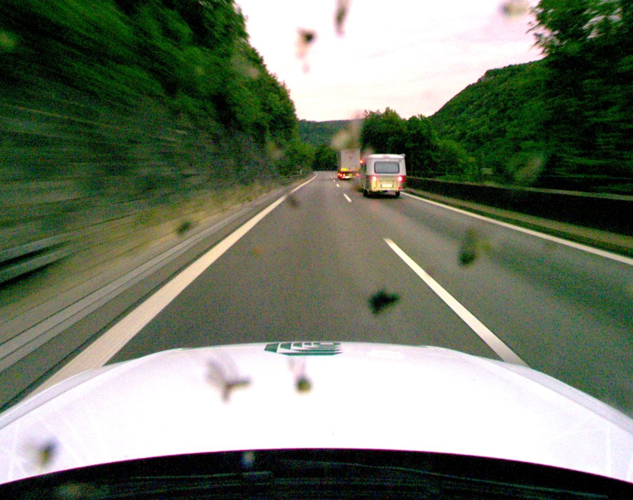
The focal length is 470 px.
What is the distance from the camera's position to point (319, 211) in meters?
16.4

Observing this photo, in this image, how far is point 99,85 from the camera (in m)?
8.79

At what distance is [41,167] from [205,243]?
380 cm

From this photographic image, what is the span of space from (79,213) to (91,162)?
1.36 meters

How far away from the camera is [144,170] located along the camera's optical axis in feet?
32.6

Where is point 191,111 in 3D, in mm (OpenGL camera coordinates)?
(-4500, 4863, -15899)

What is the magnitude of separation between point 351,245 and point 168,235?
3982mm

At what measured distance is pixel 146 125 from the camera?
36.4 ft

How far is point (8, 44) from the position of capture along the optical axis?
610cm

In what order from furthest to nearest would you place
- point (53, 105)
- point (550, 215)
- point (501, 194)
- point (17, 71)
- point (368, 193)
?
point (368, 193) > point (501, 194) > point (550, 215) > point (53, 105) > point (17, 71)

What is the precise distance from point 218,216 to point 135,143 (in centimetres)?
499

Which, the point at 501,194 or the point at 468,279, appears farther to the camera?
the point at 501,194

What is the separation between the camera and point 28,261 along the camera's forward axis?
527 centimetres

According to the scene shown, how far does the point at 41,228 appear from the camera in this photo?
571cm

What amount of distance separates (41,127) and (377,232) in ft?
24.2

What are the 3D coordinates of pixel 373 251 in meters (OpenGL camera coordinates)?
(1.01, 0.00, -8.59)

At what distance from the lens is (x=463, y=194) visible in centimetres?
1974

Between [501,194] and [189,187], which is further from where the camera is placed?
[501,194]

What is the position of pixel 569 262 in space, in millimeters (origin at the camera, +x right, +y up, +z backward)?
(3975, -147, -7725)

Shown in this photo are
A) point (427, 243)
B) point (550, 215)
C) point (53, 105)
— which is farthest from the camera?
point (550, 215)

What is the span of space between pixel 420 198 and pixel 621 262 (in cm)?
1544

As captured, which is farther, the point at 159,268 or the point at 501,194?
the point at 501,194

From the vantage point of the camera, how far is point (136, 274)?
22.8 feet
